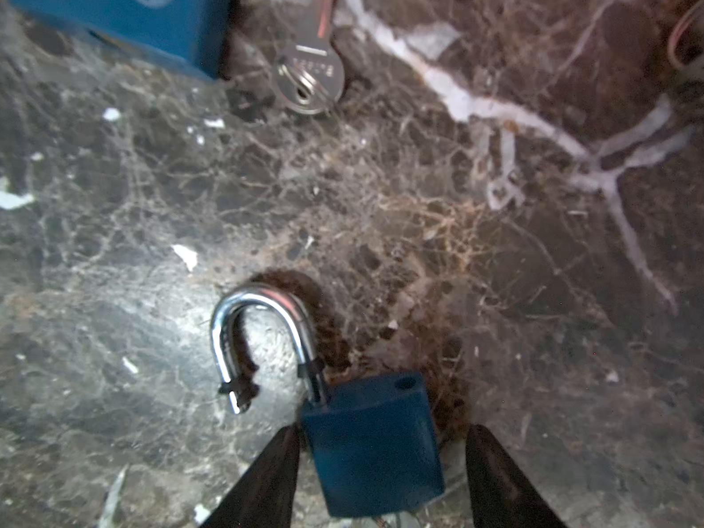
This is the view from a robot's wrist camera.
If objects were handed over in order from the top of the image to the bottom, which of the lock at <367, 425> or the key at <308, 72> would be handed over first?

the key

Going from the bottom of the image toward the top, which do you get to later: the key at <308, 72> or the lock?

the key

